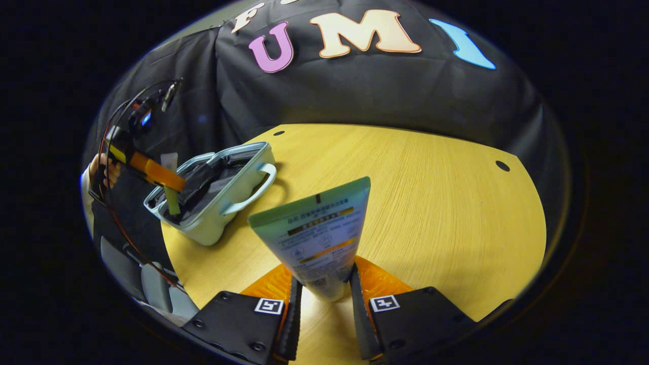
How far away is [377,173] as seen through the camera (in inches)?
13.79

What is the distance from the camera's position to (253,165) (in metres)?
0.362

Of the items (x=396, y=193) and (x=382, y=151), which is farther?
(x=382, y=151)

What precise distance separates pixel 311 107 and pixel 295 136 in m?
0.181

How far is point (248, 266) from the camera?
22.3 cm

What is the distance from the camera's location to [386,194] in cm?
29.2

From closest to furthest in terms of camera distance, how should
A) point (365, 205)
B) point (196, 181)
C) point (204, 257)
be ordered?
point (365, 205), point (204, 257), point (196, 181)

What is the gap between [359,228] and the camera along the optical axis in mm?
84

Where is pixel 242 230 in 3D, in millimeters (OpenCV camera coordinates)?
(-169, 100, 290)

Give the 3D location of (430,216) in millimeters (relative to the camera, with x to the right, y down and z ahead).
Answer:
(177, 55, 228)

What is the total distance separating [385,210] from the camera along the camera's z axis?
264 millimetres

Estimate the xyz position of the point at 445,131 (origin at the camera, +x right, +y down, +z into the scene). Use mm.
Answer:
(440, -232, 439)

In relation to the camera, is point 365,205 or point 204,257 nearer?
point 365,205

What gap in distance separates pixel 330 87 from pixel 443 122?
0.456m

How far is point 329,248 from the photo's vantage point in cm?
7.9

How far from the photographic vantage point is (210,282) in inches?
7.69

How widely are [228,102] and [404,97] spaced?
98.6 cm

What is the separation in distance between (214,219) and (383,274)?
30.9cm

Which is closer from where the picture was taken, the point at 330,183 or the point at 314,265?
the point at 314,265

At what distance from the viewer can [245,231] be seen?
0.286m

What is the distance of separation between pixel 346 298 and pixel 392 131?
1.902 feet

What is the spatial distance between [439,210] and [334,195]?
25.8 centimetres

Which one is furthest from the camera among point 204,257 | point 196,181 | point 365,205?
point 196,181
